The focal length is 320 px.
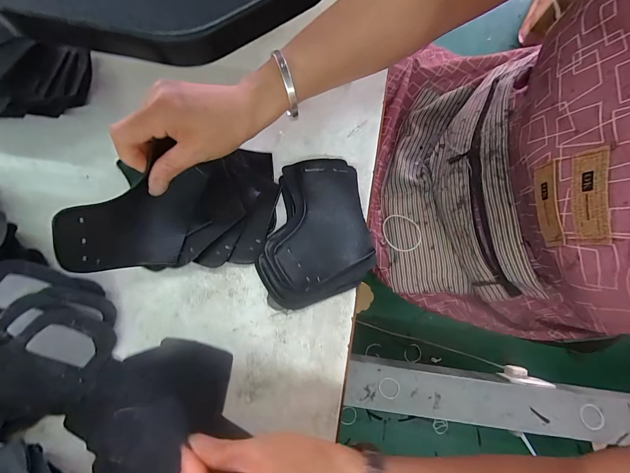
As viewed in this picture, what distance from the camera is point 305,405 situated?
0.291 m

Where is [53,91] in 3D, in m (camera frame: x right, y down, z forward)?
(-0.236, -0.131, 0.286)

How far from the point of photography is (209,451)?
23.1 cm

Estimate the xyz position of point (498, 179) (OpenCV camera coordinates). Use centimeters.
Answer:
(18.7, -5.8, 32.3)

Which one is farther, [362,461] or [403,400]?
[403,400]

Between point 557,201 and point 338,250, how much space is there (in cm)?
17.5

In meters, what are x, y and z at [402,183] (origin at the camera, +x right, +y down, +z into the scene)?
(0.119, -0.072, 0.429)

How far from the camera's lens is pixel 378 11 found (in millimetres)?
263

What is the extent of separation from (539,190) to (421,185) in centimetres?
19.0

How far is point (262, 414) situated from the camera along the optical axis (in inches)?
11.48

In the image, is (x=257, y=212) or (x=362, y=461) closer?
(x=362, y=461)

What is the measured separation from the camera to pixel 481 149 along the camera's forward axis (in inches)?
13.25

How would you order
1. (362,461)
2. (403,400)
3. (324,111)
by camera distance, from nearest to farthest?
(362,461), (324,111), (403,400)

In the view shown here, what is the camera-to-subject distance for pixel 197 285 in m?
0.311

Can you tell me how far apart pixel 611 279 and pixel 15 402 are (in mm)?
449

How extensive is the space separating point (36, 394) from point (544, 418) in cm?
97.1

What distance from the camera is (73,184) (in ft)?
1.066

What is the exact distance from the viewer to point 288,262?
301 mm

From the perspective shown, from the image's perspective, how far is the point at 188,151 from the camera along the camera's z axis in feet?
0.817

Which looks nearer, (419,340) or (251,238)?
(251,238)

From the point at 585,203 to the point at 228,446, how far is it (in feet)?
0.969

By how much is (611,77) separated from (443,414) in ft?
2.537

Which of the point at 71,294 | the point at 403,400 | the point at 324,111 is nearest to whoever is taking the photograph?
the point at 71,294
